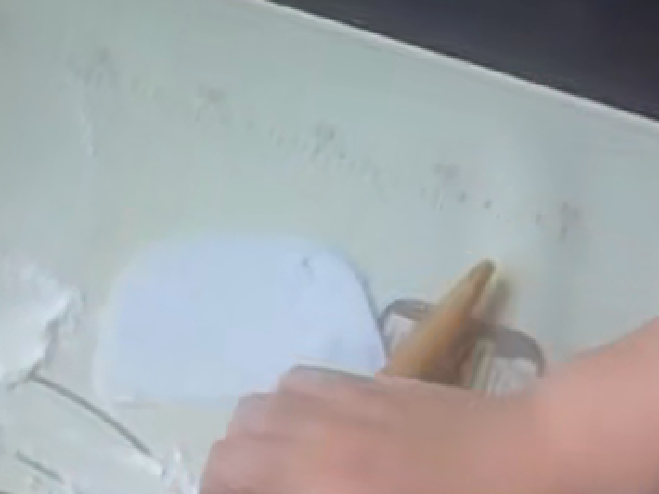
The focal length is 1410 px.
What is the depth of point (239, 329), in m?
0.527
